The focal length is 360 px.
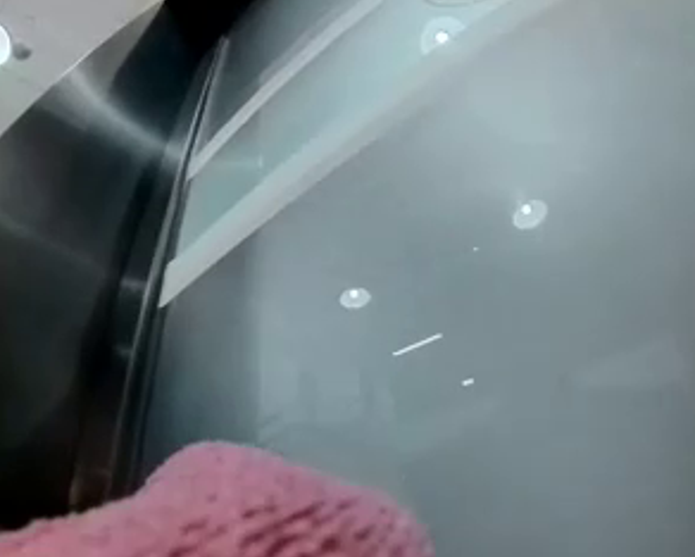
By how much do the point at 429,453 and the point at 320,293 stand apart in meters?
0.104

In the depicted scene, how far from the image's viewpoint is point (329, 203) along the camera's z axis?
0.241m

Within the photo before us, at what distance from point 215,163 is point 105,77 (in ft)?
1.178

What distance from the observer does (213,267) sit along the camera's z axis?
0.905 feet

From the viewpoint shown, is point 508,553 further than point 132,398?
No

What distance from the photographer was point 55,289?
26.9cm

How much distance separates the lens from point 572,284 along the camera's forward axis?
132 mm

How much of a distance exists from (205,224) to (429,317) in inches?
9.59

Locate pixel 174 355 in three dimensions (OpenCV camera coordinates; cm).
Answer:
(-12.7, 5.5, 23.9)

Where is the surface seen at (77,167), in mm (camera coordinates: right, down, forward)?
(-319, -157, 367)

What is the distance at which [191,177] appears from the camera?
1.382ft

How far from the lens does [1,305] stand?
21.5 cm

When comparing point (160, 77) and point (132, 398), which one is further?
point (160, 77)

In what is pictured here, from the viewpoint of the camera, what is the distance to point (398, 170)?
22.6 centimetres

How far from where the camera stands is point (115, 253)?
35.4 centimetres

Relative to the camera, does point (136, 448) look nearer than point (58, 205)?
Yes

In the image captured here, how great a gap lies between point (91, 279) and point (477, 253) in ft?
1.137

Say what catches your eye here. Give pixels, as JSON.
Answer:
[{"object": "glass", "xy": [603, 358]}]
